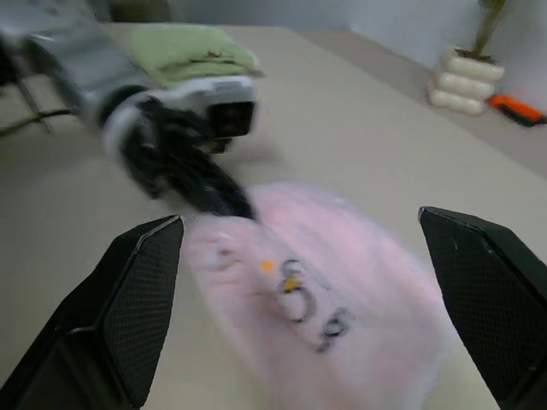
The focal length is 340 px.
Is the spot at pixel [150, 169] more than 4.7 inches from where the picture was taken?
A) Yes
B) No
A) Yes
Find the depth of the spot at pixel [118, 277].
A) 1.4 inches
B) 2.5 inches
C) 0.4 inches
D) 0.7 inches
B) 2.5 inches
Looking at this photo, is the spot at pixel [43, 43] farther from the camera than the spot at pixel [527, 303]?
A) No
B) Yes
B) Yes
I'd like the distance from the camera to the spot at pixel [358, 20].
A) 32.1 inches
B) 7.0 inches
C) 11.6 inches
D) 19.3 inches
A) 32.1 inches
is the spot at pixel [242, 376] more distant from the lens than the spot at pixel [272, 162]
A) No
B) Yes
A) No
